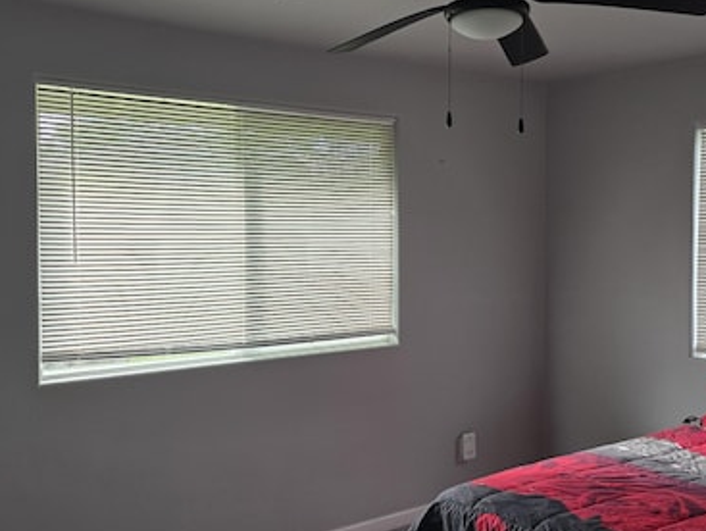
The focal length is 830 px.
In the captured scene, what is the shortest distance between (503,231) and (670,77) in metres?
1.17

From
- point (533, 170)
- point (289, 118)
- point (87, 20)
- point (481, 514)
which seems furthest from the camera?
point (533, 170)

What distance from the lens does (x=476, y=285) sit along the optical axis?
452 cm

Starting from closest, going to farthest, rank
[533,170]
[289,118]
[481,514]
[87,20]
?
[481,514] < [87,20] < [289,118] < [533,170]

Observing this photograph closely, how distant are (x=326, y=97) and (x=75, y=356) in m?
1.63

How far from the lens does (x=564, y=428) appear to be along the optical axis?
476 cm

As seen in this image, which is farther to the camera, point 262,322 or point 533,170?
point 533,170

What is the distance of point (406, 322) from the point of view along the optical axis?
4266 millimetres

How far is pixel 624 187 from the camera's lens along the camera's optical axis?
438cm

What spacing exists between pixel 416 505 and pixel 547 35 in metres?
2.42

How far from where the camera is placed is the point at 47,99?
325 centimetres

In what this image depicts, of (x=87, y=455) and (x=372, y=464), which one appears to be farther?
(x=372, y=464)

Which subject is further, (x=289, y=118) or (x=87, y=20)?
(x=289, y=118)

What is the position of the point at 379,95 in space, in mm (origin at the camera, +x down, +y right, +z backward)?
(-844, 135, -4133)

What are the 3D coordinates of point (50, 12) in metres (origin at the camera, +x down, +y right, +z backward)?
(-0.96, -1.15, -3.21)

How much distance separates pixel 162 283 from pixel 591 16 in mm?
2069

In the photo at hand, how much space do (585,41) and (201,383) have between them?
2.27 m

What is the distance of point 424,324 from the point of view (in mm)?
4329

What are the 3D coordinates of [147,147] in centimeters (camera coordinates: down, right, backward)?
(-49, -85, -349)

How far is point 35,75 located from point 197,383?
140 cm

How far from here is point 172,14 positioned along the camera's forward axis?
3302 mm

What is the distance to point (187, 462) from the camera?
3.60 metres

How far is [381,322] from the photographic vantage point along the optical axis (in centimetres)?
424
